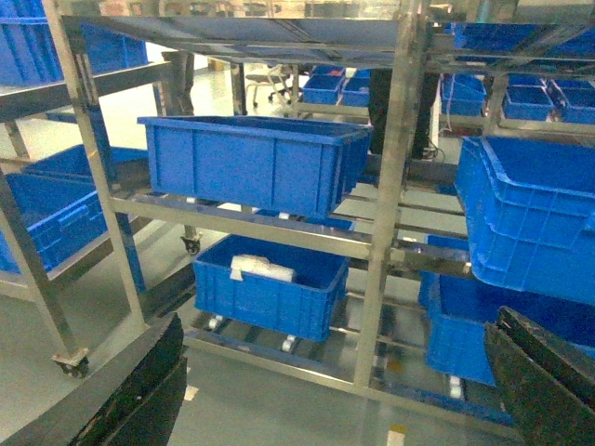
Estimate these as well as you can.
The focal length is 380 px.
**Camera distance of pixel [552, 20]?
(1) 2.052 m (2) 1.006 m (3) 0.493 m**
3

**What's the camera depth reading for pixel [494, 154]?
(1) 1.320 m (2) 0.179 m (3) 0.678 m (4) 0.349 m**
3

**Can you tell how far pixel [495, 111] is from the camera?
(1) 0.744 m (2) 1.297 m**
2

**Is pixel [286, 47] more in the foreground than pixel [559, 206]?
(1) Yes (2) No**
2

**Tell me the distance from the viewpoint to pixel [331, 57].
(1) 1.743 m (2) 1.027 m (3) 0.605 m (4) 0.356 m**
2

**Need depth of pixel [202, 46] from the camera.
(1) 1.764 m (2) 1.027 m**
2

